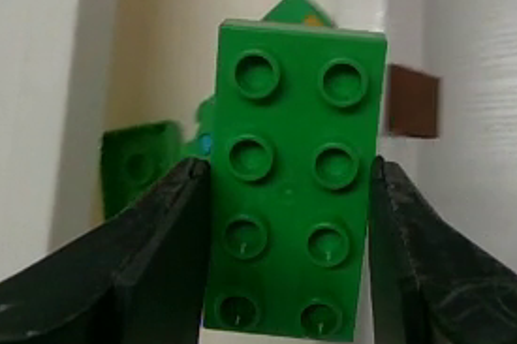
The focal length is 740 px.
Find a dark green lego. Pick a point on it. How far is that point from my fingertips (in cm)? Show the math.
Where the fingertips would meet: at (290, 177), depth ≈ 14.9 cm
Dark green lego: at (299, 87), depth ≈ 13.8 cm
Forward = object depth − fingertip depth = 13.8 − 14.9 = -1.1 cm
Right of the fingertips ≈ 0.2 cm
Down from the fingertips ≈ -1.8 cm
Distance = √(forward² + right² + down²) = √((-1.1)² + 0.2² + (-1.8)²) = 2.1 cm
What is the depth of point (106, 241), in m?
0.099
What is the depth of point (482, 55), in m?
0.424
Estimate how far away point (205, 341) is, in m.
0.277
